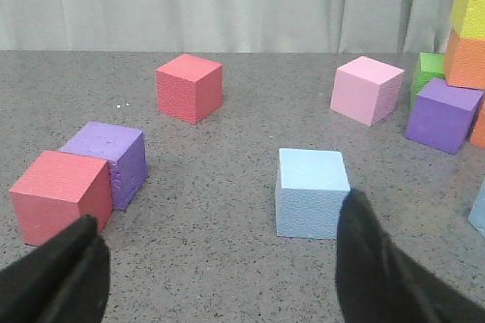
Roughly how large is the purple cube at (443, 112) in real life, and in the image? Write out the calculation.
Physical size ≈ 7.3 cm
Edges: (432, 146), (453, 87)
Size in pixels = √((453 − 432)² + (146 − 87)²) = 63 px
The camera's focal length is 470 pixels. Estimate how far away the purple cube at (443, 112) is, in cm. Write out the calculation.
Distance from the camera = focal length × physical size ÷ size in pixels = 470 × 7.3 ÷ 63 = 54.5 cm
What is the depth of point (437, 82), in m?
0.578
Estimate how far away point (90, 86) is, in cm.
68.1
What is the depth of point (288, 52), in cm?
79.9
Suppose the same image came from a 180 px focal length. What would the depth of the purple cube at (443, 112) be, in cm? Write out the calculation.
Distance from the camera = focal length × physical size ÷ size in pixels = 180 × 7.3 ÷ 63 = 20.9 cm
